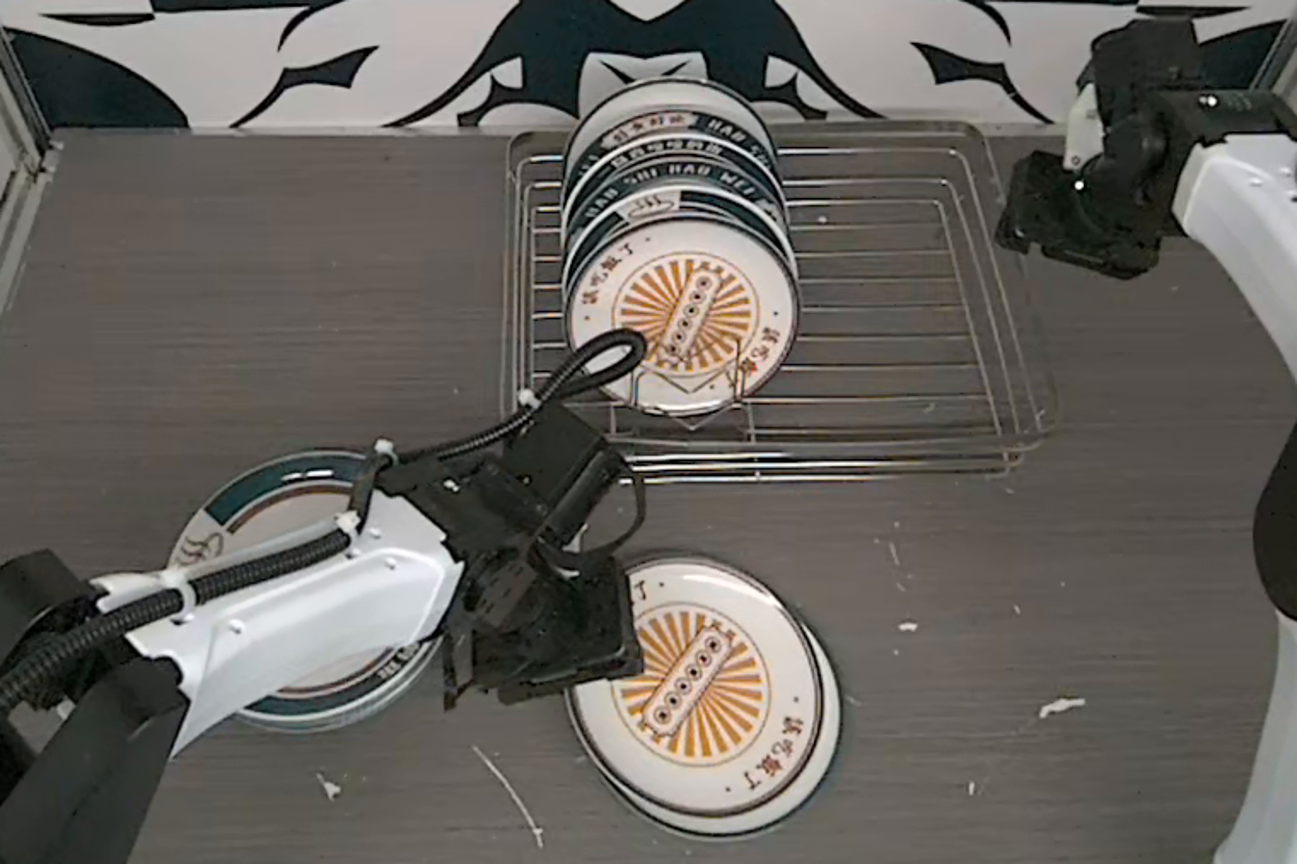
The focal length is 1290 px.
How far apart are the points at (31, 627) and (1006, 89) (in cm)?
103.1
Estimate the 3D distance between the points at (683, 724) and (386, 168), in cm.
51.2
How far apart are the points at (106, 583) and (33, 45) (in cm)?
82.0
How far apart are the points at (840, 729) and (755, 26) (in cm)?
61.8
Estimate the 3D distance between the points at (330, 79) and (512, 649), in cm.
65.3
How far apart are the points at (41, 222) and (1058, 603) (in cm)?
93.8
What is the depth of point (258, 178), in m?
1.247
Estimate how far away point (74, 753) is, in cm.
44.2
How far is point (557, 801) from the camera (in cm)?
84.5
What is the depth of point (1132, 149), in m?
0.733
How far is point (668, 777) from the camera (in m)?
0.839
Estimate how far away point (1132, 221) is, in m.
0.814
